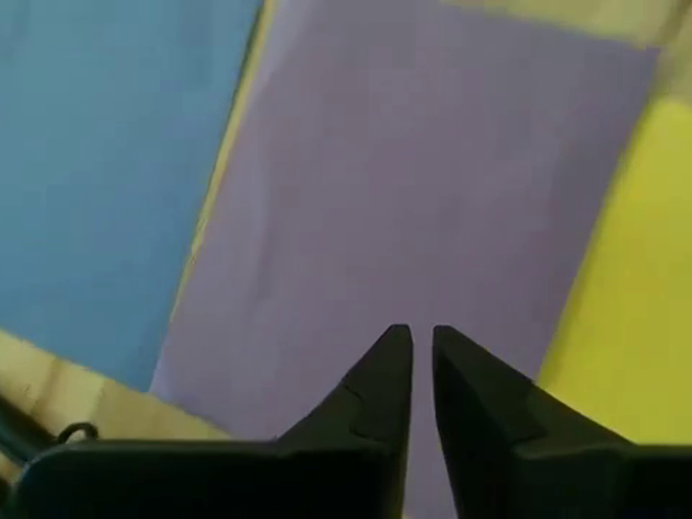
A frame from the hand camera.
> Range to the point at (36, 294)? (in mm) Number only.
357
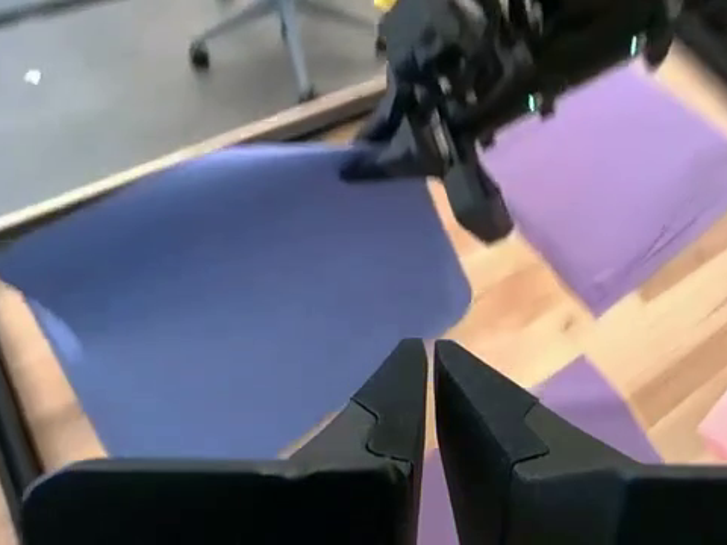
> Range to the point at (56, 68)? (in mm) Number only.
1582
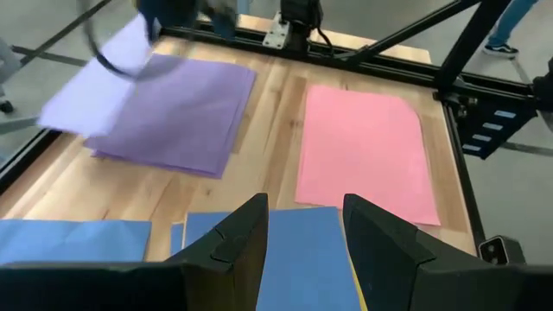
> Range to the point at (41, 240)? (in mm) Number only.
383
